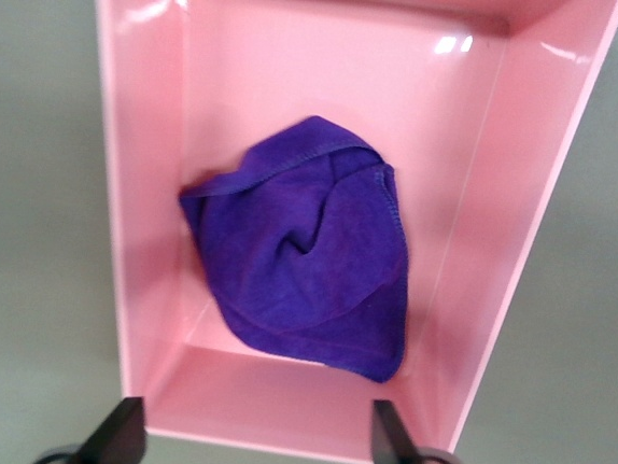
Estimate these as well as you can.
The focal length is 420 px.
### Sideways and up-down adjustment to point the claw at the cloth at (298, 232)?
Right: 1.8 cm, then up: 6.4 cm

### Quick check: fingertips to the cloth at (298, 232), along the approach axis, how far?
14.6 cm

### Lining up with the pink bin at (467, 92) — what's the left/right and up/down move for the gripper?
Right: 13.9 cm, then up: 16.3 cm

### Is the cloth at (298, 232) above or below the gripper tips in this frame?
Above

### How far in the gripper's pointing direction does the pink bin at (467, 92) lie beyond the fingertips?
15.0 cm

